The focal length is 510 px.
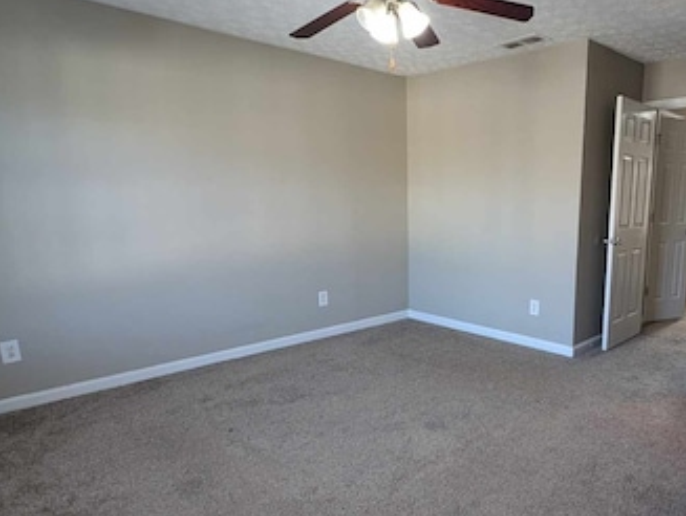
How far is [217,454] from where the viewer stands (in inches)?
108

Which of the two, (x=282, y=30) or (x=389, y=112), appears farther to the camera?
(x=389, y=112)

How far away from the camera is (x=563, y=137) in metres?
3.73

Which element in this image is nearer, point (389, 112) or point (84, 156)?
point (84, 156)

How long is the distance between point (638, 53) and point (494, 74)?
1.19 m

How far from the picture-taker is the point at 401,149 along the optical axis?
16.6 feet

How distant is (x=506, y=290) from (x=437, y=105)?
1.86 m

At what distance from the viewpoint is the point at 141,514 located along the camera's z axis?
2295 millimetres

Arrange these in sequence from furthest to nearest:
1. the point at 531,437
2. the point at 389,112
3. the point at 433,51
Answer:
the point at 389,112 → the point at 433,51 → the point at 531,437

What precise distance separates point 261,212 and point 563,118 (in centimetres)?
251

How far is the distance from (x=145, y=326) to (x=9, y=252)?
88 centimetres

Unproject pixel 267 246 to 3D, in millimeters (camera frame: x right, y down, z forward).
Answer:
(-532, -79, 4366)

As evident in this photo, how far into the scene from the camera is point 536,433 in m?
2.61

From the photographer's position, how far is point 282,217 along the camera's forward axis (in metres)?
4.42

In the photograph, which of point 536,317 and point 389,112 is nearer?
point 536,317

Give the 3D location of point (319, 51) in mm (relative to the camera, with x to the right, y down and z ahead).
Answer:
(-105, -1651, 4298)

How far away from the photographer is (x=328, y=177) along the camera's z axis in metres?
4.62

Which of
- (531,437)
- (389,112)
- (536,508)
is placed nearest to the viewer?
(536,508)

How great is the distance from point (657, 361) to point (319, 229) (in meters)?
3.04

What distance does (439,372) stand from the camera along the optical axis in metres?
3.66

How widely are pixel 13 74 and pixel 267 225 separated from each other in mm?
1740

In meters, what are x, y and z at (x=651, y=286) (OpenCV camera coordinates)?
(3.14, 0.28, 4.54)

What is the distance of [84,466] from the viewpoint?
2758 mm
